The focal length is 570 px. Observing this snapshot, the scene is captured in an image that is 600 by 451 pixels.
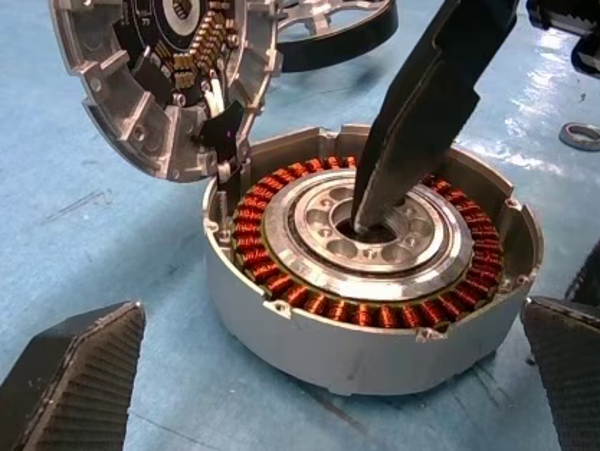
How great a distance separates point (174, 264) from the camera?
0.181 m

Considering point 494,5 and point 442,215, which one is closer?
point 494,5

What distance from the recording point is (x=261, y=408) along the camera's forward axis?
140 millimetres

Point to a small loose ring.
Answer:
(583,136)

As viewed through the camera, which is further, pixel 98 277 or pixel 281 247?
pixel 98 277

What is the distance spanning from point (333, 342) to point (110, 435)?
0.057 m

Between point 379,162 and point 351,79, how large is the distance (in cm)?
15.6

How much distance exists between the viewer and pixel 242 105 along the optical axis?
172 mm

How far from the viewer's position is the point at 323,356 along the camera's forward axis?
13.2 cm

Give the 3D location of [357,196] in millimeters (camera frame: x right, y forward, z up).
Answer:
(16, 161, 8)

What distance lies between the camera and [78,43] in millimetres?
111

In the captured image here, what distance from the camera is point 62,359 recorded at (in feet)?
0.240

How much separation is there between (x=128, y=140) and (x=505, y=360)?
0.116 metres

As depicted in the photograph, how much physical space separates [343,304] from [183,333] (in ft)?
0.161

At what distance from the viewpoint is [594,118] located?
284 mm

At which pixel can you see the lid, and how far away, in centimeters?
(161, 38), 14.1 centimeters

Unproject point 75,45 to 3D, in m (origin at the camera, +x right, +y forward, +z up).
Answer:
(-0.044, 0.111, 0.035)

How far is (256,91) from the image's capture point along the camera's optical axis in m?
0.179

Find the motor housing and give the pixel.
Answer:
(373,288)

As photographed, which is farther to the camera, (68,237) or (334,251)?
(68,237)
